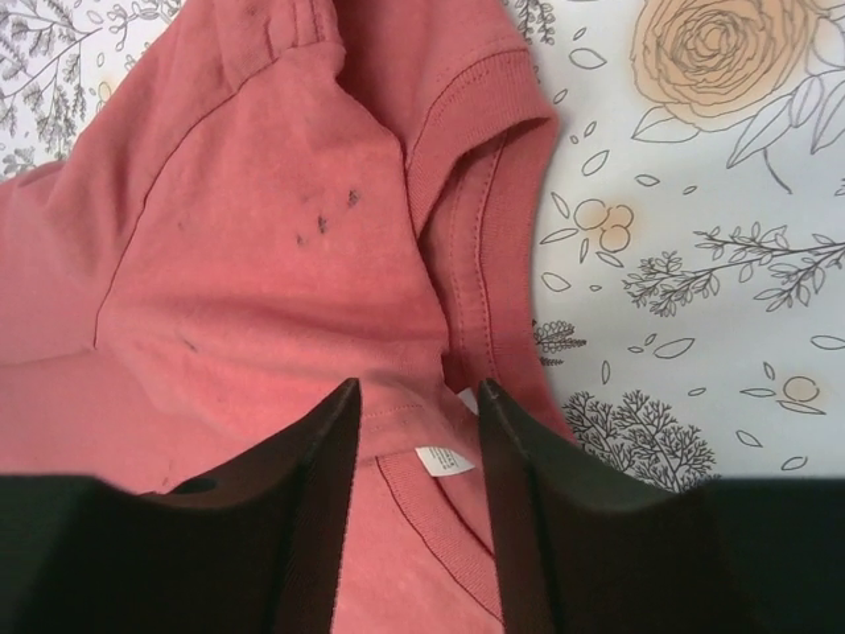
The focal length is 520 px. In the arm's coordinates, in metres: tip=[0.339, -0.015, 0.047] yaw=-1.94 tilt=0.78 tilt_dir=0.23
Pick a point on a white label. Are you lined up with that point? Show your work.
White label: pixel (441, 461)
Where the gripper would land, going straight down: (462, 360)
Error right in the image ~ -0.007 m
Error up in the image ~ -0.039 m
Image right, in the arm's axes = (cos(yaw), sin(yaw)) = (cos(-1.94), sin(-1.94)) = (-0.361, -0.933)
Image up, in the arm's axes = (-sin(yaw), cos(yaw)) = (0.933, -0.361)
Move = error right * image right + error up * image up = -0.007 * (-0.361, -0.933) + (-0.039) * (0.933, -0.361) = (-0.034, 0.021) m
Target = tip + move = (0.339, -0.015) + (-0.034, 0.021) = (0.305, 0.006) m
Distance to move = sqrt((-0.034)**2 + 0.021**2) = 0.040 m
Lined up (within 0.02 m)? 0.040 >= 0.02, so no
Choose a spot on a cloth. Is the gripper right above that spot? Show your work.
Cloth: pixel (292, 210)
Where the gripper would land, going straight down: (462, 360)
Error right in the image ~ -0.067 m
Error up in the image ~ 0.048 m
Image right, in the arm's axes = (cos(yaw), sin(yaw)) = (cos(-1.94), sin(-1.94)) = (-0.361, -0.933)
Image up, in the arm's axes = (-sin(yaw), cos(yaw)) = (0.933, -0.361)
Move = error right * image right + error up * image up = -0.067 * (-0.361, -0.933) + 0.048 * (0.933, -0.361) = (0.069, 0.045) m
Target = tip + move = (0.339, -0.015) + (0.069, 0.045) = (0.408, 0.030) m
Distance to move = sqrt(0.069**2 + 0.045**2) = 0.082 m
Lined up (within 0.02 m)? 0.082 >= 0.02, so no
